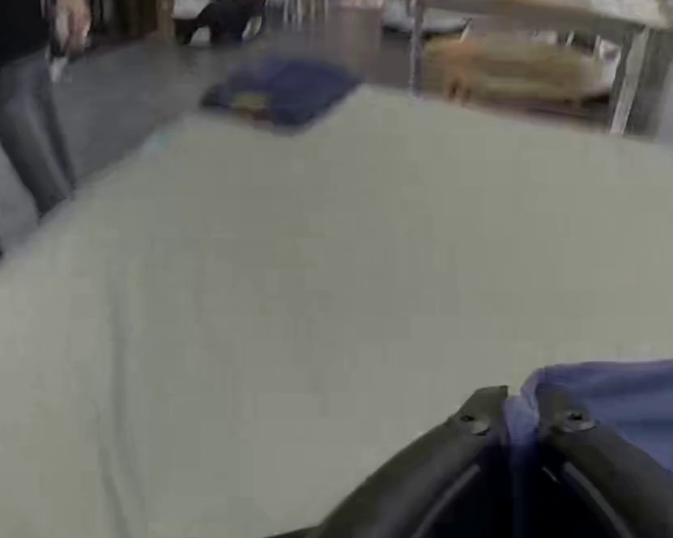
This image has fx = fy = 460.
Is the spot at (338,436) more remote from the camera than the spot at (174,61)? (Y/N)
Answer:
N
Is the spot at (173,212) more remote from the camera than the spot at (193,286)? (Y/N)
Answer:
Y
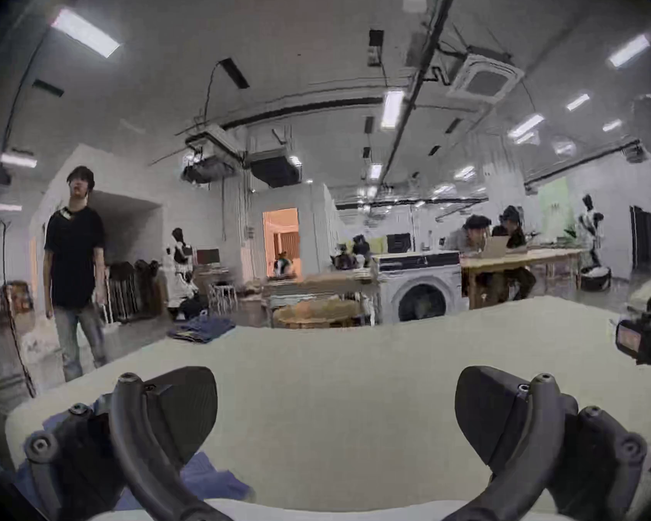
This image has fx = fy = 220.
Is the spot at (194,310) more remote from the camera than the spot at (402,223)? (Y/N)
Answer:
N
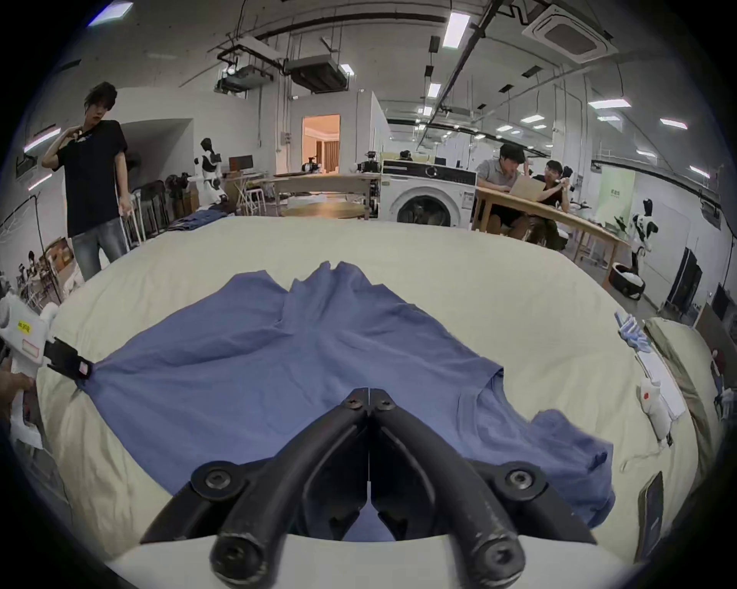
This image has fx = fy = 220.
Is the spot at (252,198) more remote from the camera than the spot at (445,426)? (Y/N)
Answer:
Y
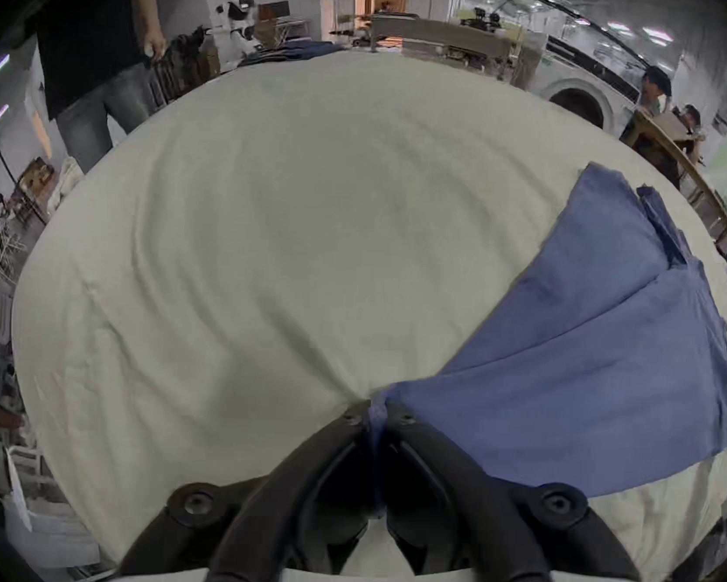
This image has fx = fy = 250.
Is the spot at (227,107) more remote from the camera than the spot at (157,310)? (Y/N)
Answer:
Y
